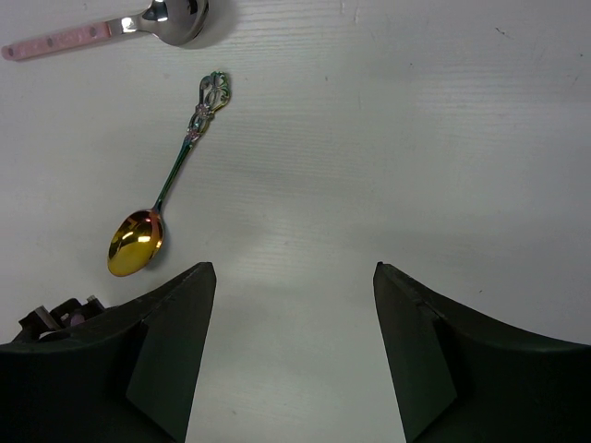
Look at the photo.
What's the range from the camera to point (132, 179)?
1. 12.8 inches
2. 5.1 inches
3. 20.3 inches
4. 8.0 inches
-> 1
How far away from the viewer does point (109, 361) sit?
1. 1.3 inches
2. 1.9 inches
3. 3.7 inches
4. 2.7 inches
-> 4
Point (84, 303) further away than point (59, 89)?
1. Yes
2. No
-> 1
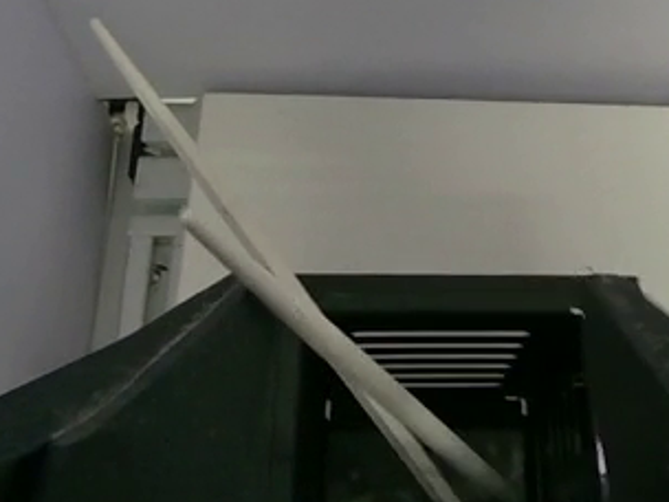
What's the range from the camera to point (542, 122)?
1. 15.5 inches
2. 47.1 inches
3. 27.0 inches
4. 81.9 inches
-> 1
How far away from the viewer does point (20, 126) sit?
1. 7.5 inches
2. 13.1 inches
-> 2
Point (100, 441) further away than point (579, 111)?
1. Yes
2. No
-> 2
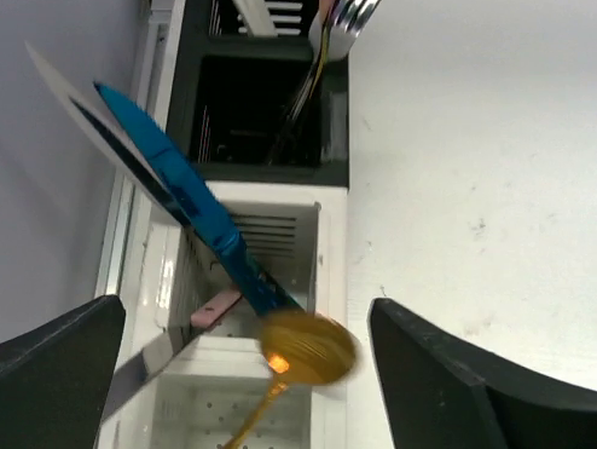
What's the range from the camera to point (282, 260)?
1. 12.8 inches
2. 37.9 inches
3. 22.1 inches
4. 65.1 inches
-> 1
How far away from the viewer does point (59, 207) sit?
1. 3.1 inches
2. 8.2 inches
3. 5.0 inches
4. 13.4 inches
-> 4
Point (305, 99) further away than point (10, 367)?
1. No
2. Yes
-> 2
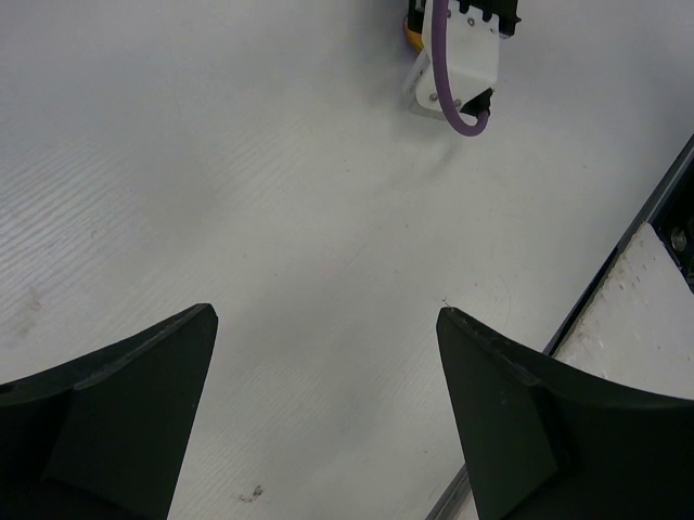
What's the range from the camera to point (293, 246)?
1. 24.2 inches
2. 12.4 inches
-> 2
How far away from the viewer does point (118, 301) sit?
1. 40.0 inches
2. 25.7 inches
3. 16.5 inches
4. 10.6 inches
-> 4
Point (594, 191) further away than point (58, 293)?
1. No
2. Yes
-> 2
